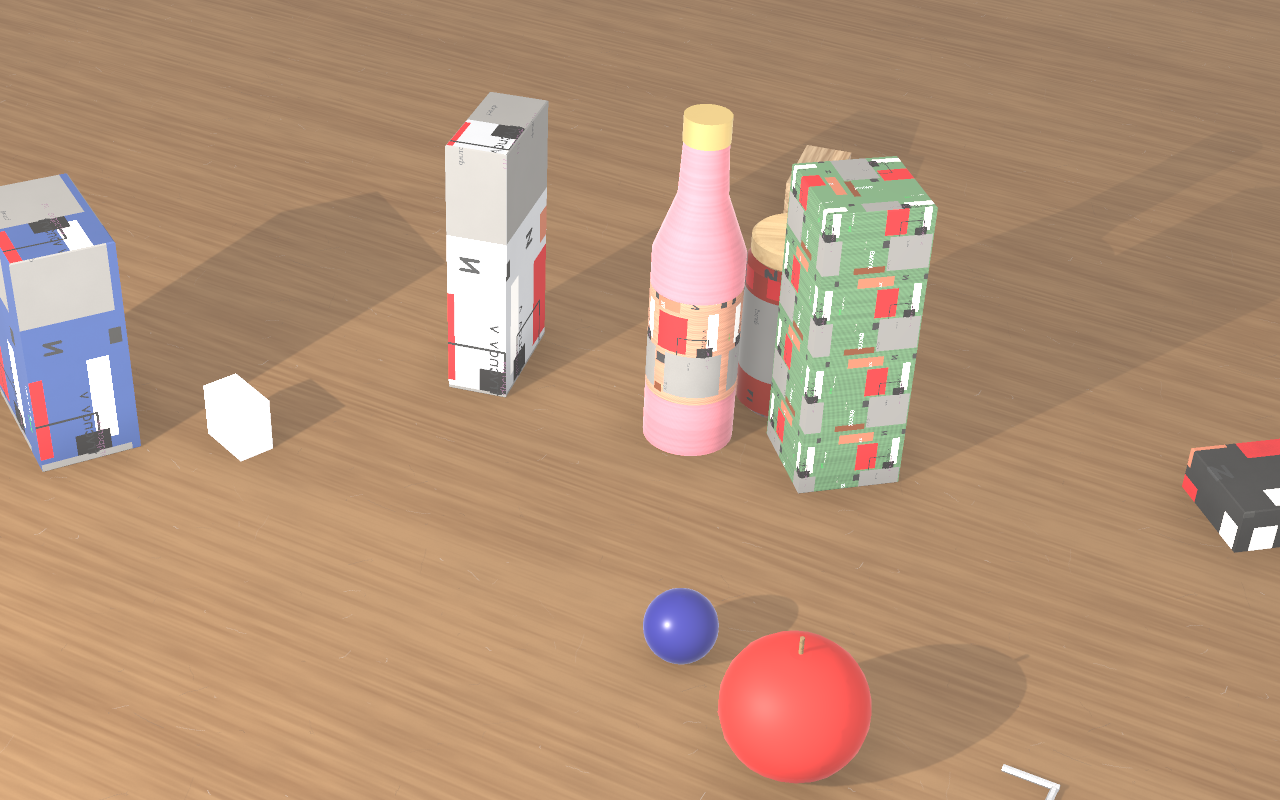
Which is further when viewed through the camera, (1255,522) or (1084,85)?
(1084,85)

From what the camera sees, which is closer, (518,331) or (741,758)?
(741,758)

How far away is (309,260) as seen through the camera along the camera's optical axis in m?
1.437

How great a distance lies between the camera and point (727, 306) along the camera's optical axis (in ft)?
3.898

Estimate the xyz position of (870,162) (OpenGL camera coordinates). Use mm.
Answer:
(141, 146, -1162)

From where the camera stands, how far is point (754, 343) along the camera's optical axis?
4.115 ft

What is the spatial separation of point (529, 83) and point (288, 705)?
0.831m

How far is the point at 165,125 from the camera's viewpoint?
161.9 centimetres

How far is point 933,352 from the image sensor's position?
4.476 feet

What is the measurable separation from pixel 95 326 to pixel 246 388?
0.347 feet

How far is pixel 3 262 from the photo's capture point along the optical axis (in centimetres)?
113.0

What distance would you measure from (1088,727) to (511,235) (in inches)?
18.80

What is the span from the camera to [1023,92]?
1.751m

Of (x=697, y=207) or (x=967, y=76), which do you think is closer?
(x=697, y=207)

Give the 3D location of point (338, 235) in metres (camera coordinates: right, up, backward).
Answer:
(-0.234, 0.128, -1.471)

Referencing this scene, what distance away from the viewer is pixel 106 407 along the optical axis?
3.931ft

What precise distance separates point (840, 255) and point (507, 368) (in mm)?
272
